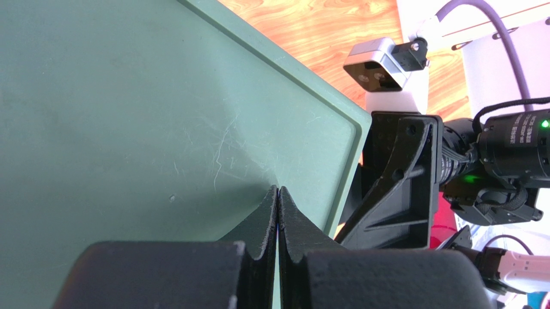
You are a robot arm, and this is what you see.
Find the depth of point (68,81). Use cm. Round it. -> 11 cm
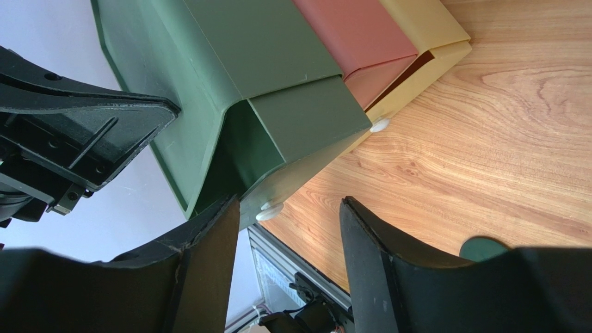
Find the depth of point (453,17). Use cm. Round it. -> 23 cm
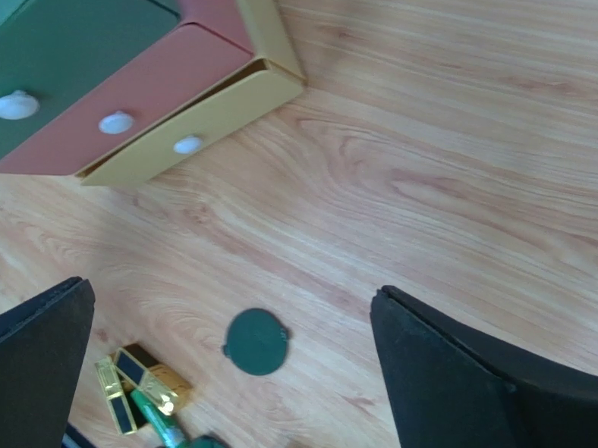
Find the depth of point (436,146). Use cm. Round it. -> 33 cm
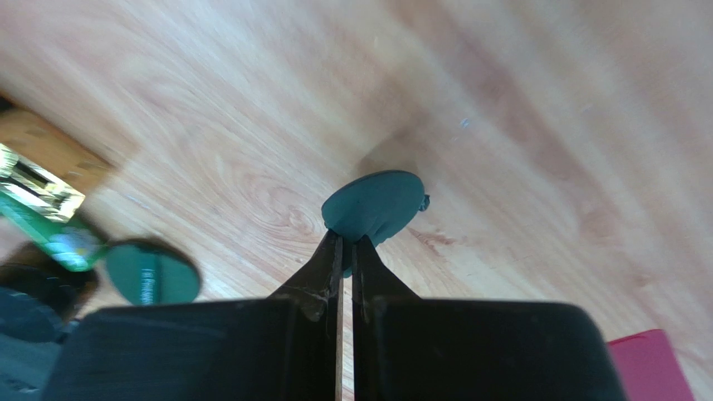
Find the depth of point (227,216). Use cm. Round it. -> 17 cm
